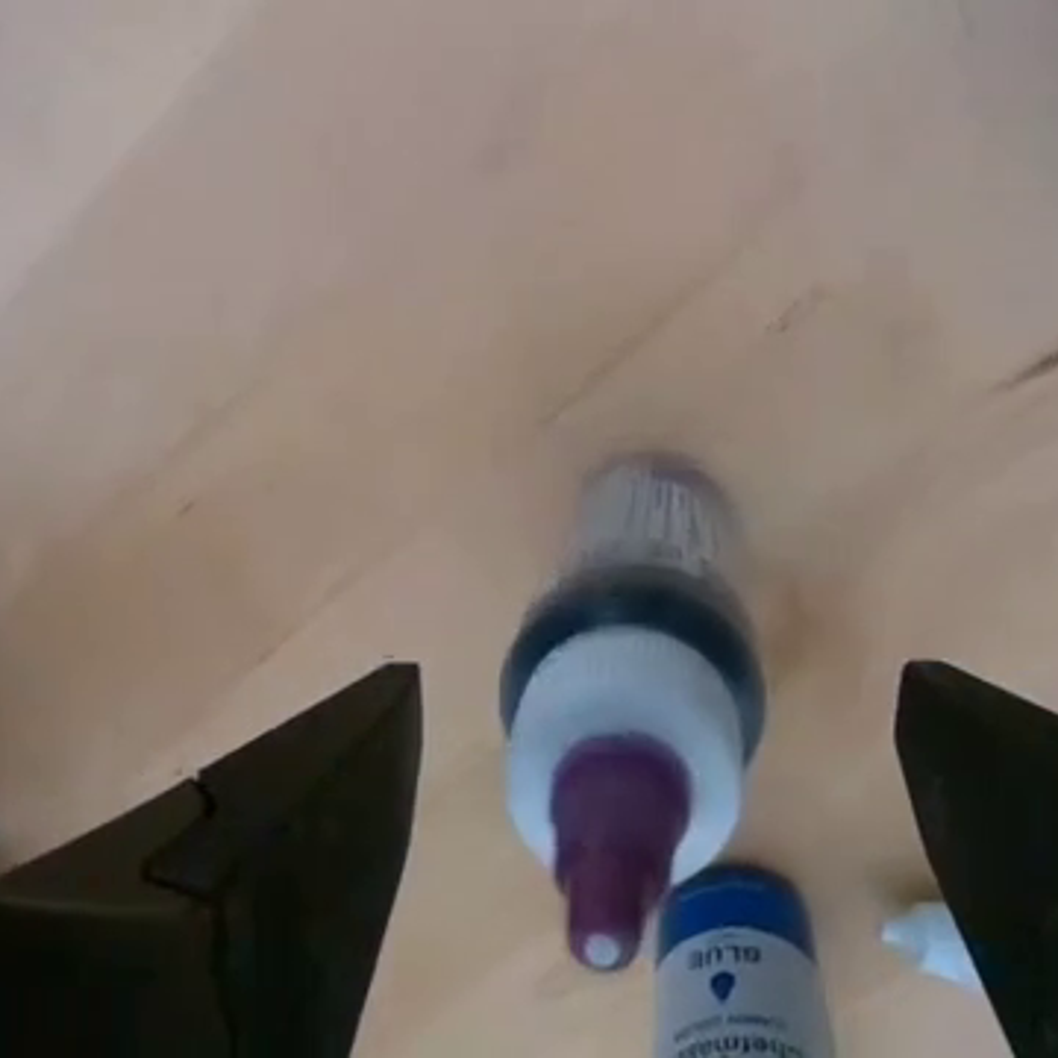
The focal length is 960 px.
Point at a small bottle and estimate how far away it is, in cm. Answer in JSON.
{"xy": [742, 1000], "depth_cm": 18.0}
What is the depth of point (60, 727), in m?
0.238
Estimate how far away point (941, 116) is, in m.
0.165
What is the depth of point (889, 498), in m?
0.188
